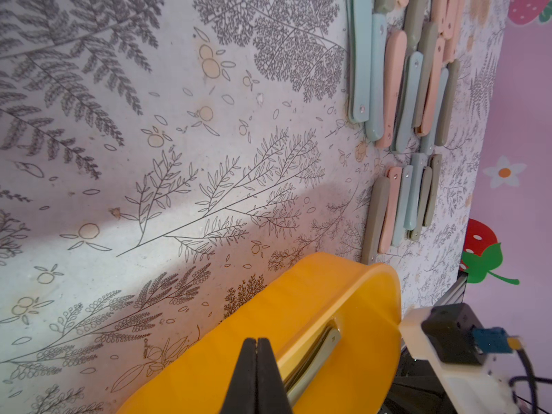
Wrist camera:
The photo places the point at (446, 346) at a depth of 176 millimetres.
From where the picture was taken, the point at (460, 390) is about 176 millimetres away.
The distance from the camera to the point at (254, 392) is 64 millimetres.
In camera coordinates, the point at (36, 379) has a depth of 109 millimetres.
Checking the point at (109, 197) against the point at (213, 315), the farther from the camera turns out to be the point at (213, 315).
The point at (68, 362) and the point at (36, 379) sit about 14 millimetres from each other.
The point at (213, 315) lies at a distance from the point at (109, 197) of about 104 millimetres.
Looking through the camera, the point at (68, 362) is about 116 millimetres away.
